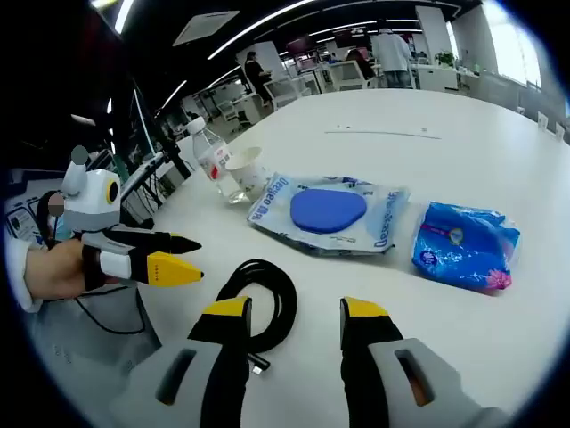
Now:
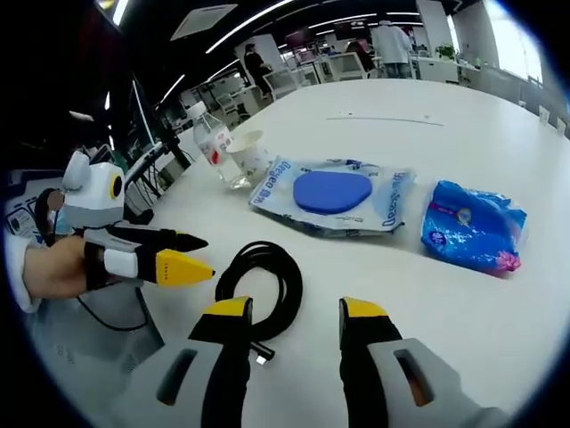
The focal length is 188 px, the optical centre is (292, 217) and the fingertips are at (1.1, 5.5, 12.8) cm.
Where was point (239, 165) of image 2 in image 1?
[237, 181]
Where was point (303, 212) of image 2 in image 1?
[299, 231]
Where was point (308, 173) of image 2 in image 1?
[305, 190]
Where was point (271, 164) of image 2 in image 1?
[268, 181]
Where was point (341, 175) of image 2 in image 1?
[337, 193]
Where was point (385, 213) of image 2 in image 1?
[377, 234]
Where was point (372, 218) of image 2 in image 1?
[365, 239]
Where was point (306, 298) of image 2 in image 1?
[300, 313]
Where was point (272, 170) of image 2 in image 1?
[269, 187]
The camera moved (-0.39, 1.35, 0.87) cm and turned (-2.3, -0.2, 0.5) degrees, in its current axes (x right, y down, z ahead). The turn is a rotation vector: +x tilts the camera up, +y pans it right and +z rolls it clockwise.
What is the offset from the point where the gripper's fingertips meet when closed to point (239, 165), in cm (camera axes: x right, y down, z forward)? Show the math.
Match in image 1: (237, 181)
Lens distortion: small
Corrected for the turn = (237, 181) rotated by (2.3, 0.2, -0.5) degrees = (237, 174)
Parallax in y = 174 − 165 = 9 px, too small to triangulate
Depth by eye ≈ 28.3 cm
Right of the camera ≈ -8.6 cm
Down from the camera ≈ -8.3 cm
From the fingertips = (right, down, depth) − fingertips = (-8.6, -8.3, 28.3) − (1.1, 5.5, 12.8) = (-9.7, -13.8, 15.5) cm
Between the fingers? no
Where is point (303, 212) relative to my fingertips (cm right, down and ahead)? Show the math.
Match in image 1: (299, 231)
Lens distortion: small
Corrected for the turn = (299, 231) rotated by (2.3, 0.2, -0.5) degrees = (300, 223)
Parallax in y = 223 − 212 = 11 px
Pixels from centre = 223 − 217 = 6 px
Depth = (focal length × move down − pixels from centre × move ahead) ÷ parallax = (188 × 1.35 − 6 × 0.87) ÷ 11 = (253.8 − 5.22) ÷ 11 = 248.58 ÷ 11 = 22.6 cm
Right of the camera = (x − centre x) × depth ÷ focal length = (303 − 292) × 22.6 ÷ 188 = 1.3 cm
Down from the camera = (y − centre y) × depth ÷ focal length = (212 − 217) × 22.6 ÷ 188 = -0.6 cm
From the fingertips = (right, down, depth) − fingertips = (1.3, -0.6, 22.6) − (1.1, 5.5, 12.8) = (0.2, -6.1, 9.8) cm
Between the fingers? no
